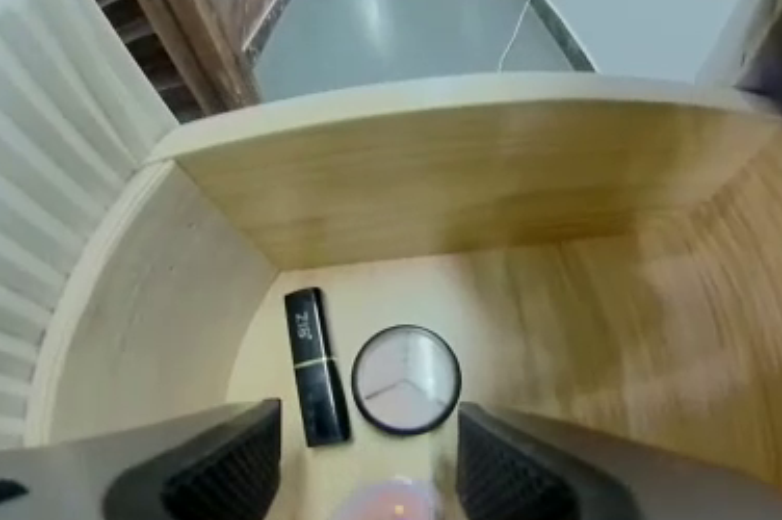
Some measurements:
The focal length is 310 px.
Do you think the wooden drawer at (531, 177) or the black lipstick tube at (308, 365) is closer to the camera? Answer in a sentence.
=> Of the wooden drawer at (531, 177) and the black lipstick tube at (308, 365), the lower depth value goes to the wooden drawer.
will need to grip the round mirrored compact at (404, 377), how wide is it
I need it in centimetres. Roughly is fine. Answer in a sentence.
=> To grasp the round mirrored compact at (404, 377), the gripper must open about 5 cm.
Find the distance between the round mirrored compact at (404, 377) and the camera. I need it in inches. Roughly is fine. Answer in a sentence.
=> The round mirrored compact at (404, 377) has a depth from the camera of 6 in.
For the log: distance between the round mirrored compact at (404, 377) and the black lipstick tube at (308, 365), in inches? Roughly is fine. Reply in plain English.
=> Straight-line distance, the round mirrored compact at (404, 377) to the black lipstick tube at (308, 365): 2 in.
